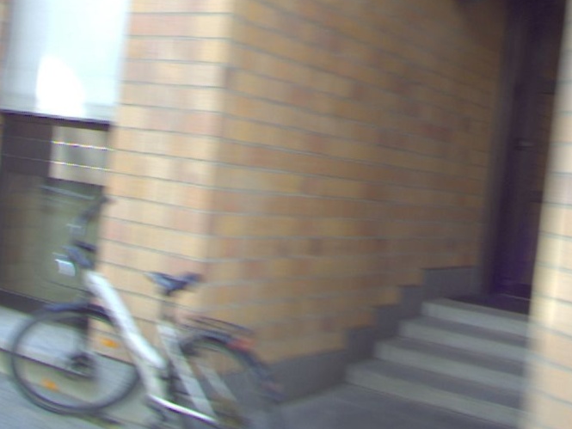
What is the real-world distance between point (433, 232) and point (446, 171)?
0.50m

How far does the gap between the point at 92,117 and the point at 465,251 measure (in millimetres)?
3534

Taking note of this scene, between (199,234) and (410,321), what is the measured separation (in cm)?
259

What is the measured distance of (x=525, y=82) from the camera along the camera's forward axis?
782 centimetres

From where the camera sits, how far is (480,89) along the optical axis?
7.26 meters

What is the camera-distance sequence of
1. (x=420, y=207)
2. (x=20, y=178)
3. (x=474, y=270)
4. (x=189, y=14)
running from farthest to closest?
1. (x=474, y=270)
2. (x=420, y=207)
3. (x=20, y=178)
4. (x=189, y=14)

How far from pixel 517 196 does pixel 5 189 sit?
178 inches

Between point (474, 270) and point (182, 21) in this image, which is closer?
point (182, 21)

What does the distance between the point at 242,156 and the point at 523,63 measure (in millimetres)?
4079

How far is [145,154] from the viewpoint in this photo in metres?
4.75

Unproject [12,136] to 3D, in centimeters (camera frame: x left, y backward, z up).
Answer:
(189, -606, 53)

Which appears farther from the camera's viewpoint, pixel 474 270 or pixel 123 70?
pixel 474 270

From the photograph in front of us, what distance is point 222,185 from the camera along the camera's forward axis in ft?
15.0

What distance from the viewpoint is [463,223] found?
24.0 ft

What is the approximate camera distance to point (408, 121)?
6254mm

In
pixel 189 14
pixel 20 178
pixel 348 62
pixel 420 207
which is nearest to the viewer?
pixel 189 14

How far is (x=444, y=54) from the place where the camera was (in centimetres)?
662

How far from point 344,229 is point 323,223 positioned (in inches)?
11.1

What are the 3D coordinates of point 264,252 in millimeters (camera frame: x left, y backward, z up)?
(116, -4968, -213)

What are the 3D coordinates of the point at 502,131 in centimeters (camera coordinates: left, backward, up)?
(-197, -757, 72)

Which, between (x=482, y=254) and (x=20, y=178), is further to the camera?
(x=482, y=254)

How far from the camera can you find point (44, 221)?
20.2 feet

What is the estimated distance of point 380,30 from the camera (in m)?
5.75
